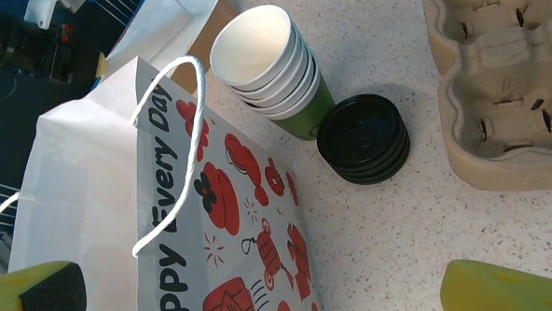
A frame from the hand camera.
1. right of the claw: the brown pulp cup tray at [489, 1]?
yes
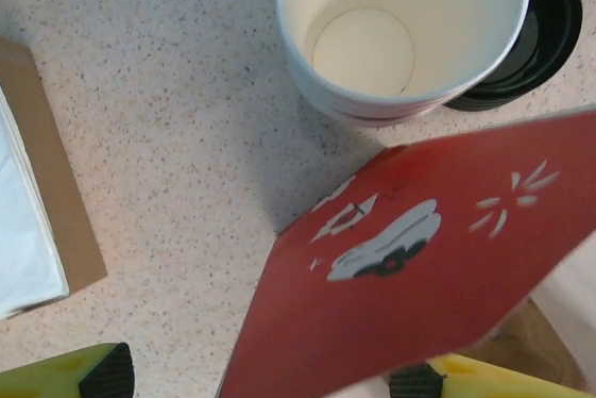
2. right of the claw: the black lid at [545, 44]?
yes
